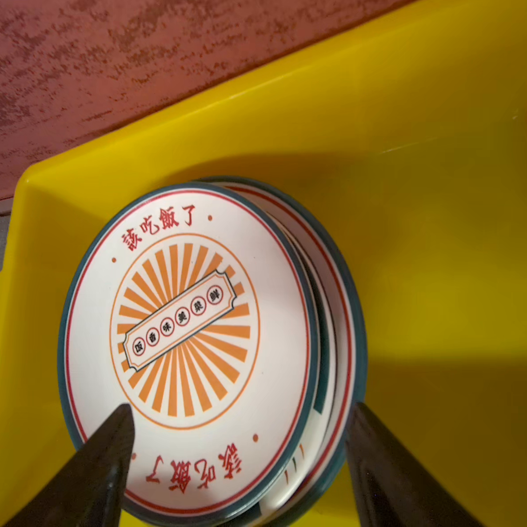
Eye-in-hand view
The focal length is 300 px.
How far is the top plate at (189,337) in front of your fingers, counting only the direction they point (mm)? Around 82 mm.
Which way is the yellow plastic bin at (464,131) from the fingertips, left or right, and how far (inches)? Right by 5.8 in.
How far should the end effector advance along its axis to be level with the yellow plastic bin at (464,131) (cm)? Around 14.6 cm.
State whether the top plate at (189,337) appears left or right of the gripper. Left.
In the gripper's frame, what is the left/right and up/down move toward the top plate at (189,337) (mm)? Left by 30 mm, then down by 37 mm.
